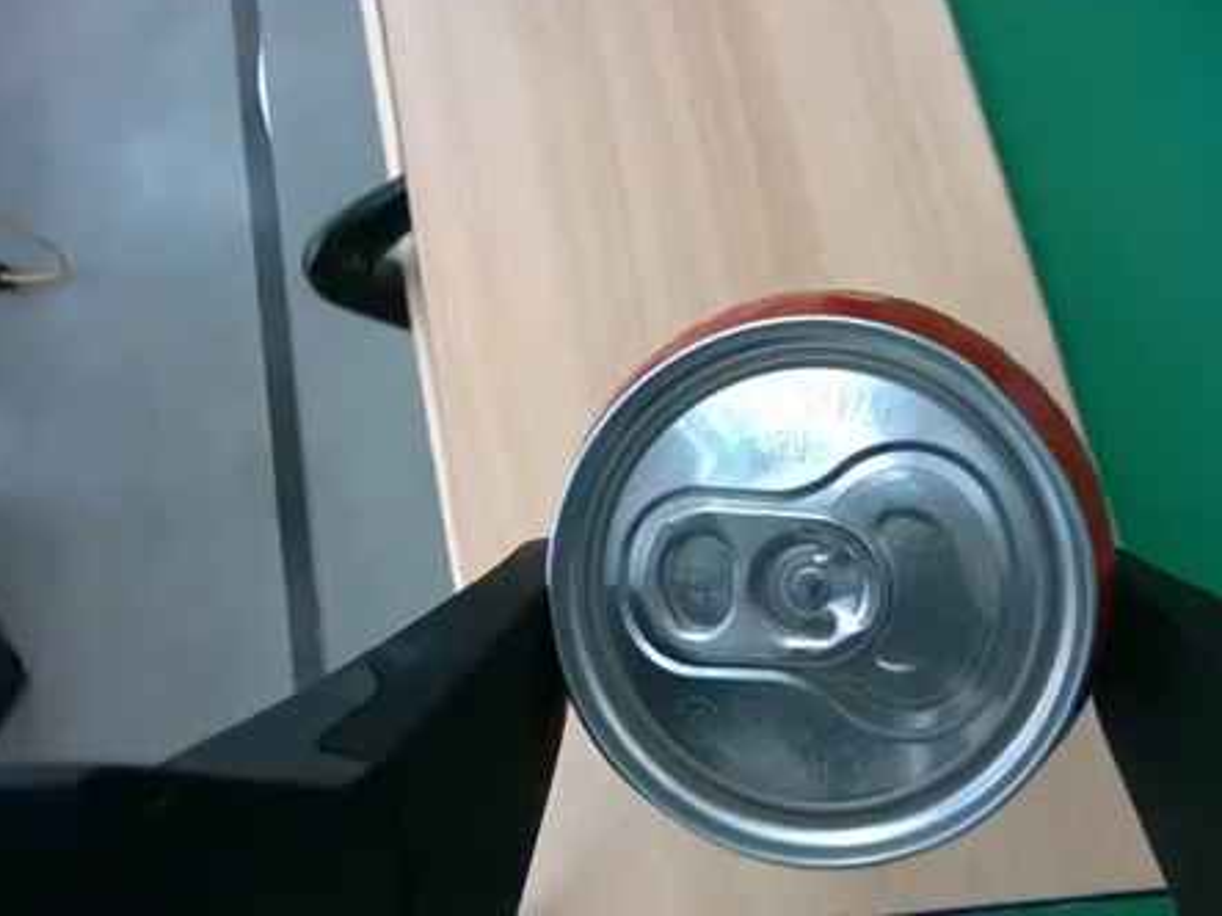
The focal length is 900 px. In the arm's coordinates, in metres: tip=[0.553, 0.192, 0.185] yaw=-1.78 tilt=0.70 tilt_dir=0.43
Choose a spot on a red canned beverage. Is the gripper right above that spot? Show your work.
Red canned beverage: at (820, 586)
Where the gripper would land: (829, 583)
Gap right in the image: about 0.008 m
Gap up in the image: about -0.001 m
Image right, in the arm's axes = (cos(yaw), sin(yaw)) = (cos(-1.78), sin(-1.78)) = (-0.208, -0.978)
Image up, in the arm's axes = (-sin(yaw), cos(yaw)) = (0.978, -0.208)
Move = gap right * image right + gap up * image up = 0.008 * (-0.208, -0.978) + (-0.001) * (0.978, -0.208) = (-0.003, -0.008) m
Target = tip + move = (0.553, 0.192) + (-0.003, -0.008) = (0.550, 0.184) m
Distance to move = sqrt((-0.003)^2 + (-0.008)^2) = 0.009 m
Lined up (within 0.02 m)? 0.009 < 0.02, so yes
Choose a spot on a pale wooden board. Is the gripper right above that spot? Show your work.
Pale wooden board: at (657, 172)
Where the gripper would land: (829, 583)
Gap right in the image: about -0.102 m
Gap up in the image: about 0.132 m
Image right, in the arm's axes = (cos(yaw), sin(yaw)) = (cos(-1.78), sin(-1.78)) = (-0.208, -0.978)
Image up, in the arm's axes = (-sin(yaw), cos(yaw)) = (0.978, -0.208)
Move = gap right * image right + gap up * image up = -0.102 * (-0.208, -0.978) + 0.132 * (0.978, -0.208) = (0.150, 0.072) m
Target = tip + move = (0.553, 0.192) + (0.150, 0.072) = (0.703, 0.264) m
Distance to move = sqrt(0.150^2 + 0.072^2) = 0.166 m
Lined up (within 0.02 m)? 0.166 >= 0.02, so no
